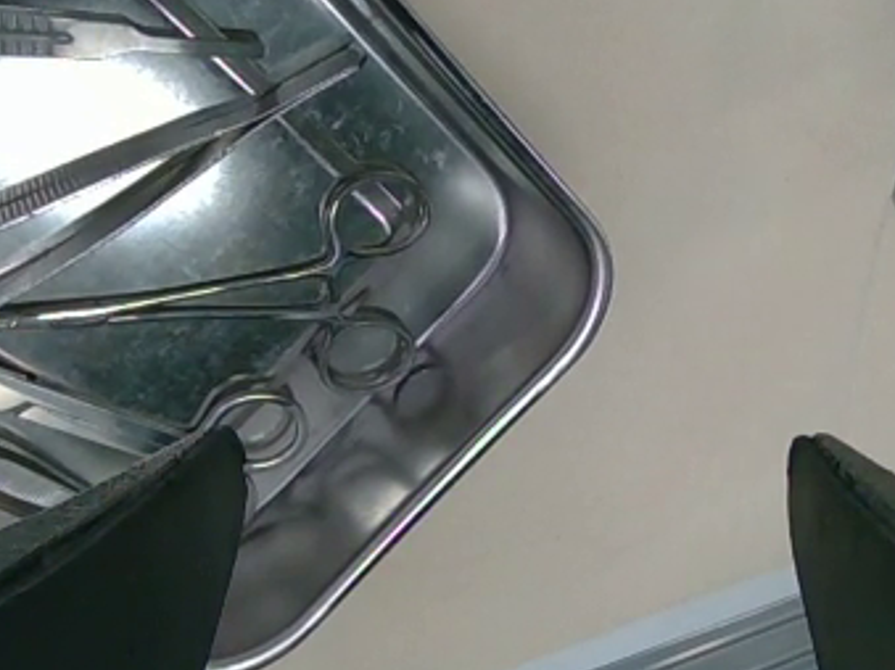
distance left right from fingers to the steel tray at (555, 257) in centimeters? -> right by 0.4 cm
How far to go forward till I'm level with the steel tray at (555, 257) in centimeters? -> 11.2 cm
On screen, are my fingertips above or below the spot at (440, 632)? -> above
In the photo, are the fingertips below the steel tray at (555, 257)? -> yes
